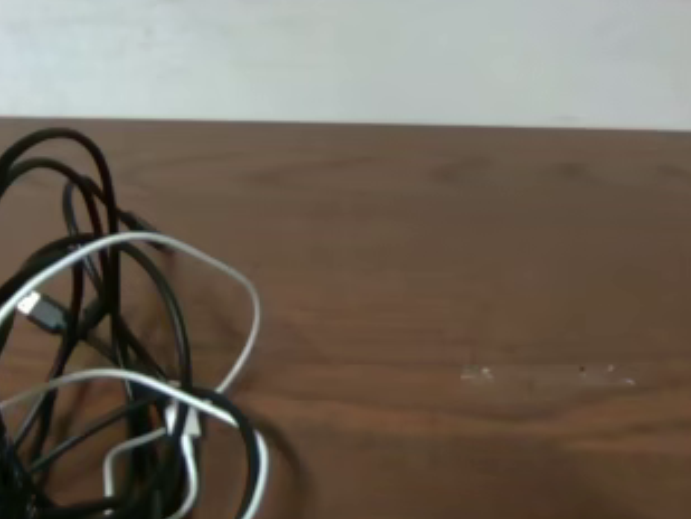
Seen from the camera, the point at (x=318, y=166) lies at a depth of 22 inches.
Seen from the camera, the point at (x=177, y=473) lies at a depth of 12 inches.
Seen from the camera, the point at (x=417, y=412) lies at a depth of 13 inches.
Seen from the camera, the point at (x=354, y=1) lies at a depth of 22 inches.
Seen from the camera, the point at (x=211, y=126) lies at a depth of 24 inches.
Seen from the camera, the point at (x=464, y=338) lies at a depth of 15 inches.
